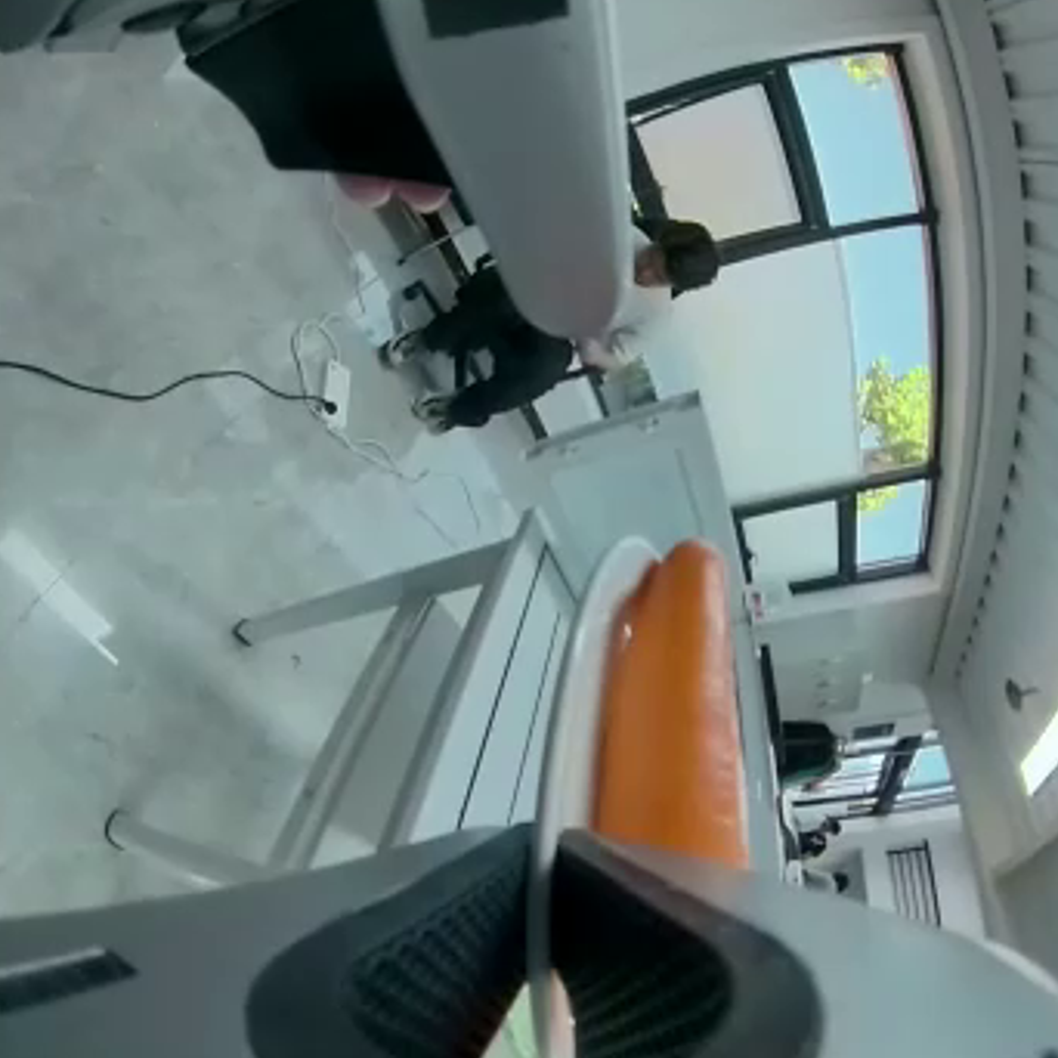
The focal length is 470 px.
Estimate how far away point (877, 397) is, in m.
2.520
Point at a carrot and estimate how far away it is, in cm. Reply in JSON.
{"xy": [669, 744], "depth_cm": 12.0}
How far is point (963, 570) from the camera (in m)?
2.797
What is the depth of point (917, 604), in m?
3.174
